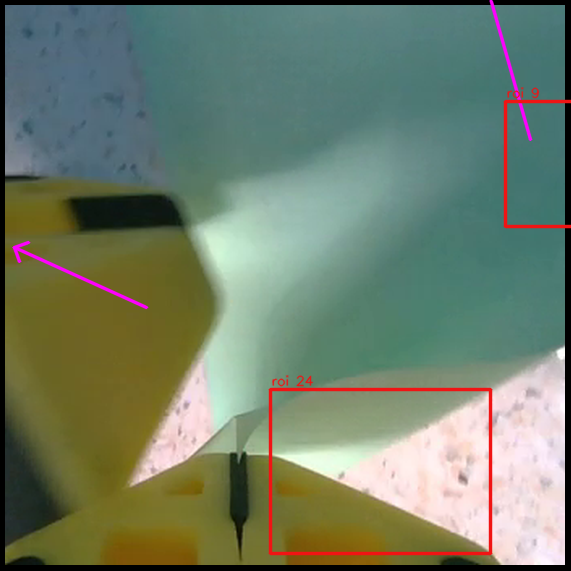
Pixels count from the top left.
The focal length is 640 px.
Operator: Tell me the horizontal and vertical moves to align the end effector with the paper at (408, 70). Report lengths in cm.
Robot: right by 2.6 cm and up by 5.4 cm
